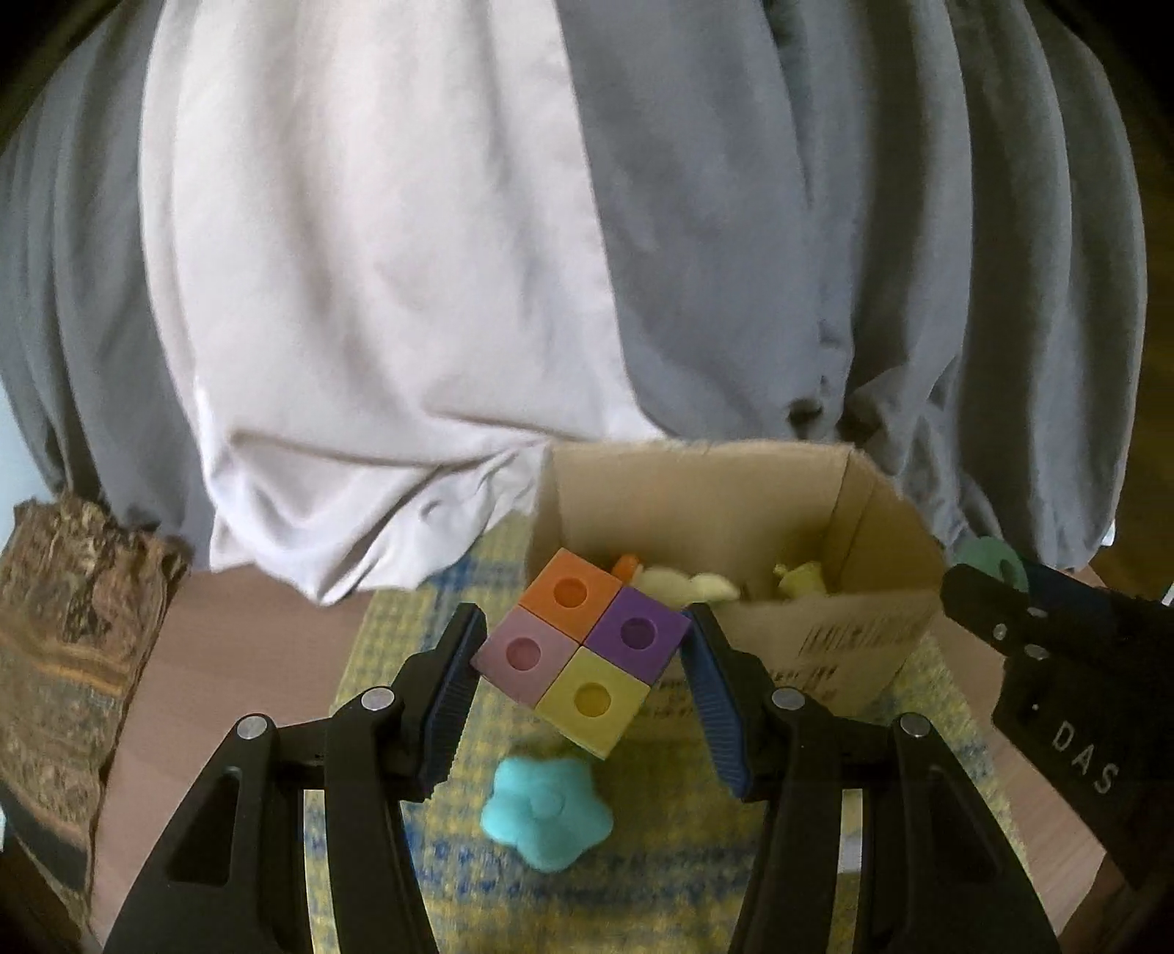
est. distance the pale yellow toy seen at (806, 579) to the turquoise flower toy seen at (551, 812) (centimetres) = 25.7
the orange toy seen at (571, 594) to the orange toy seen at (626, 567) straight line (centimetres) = 24.2
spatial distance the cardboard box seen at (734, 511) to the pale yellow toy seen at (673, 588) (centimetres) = 7.8
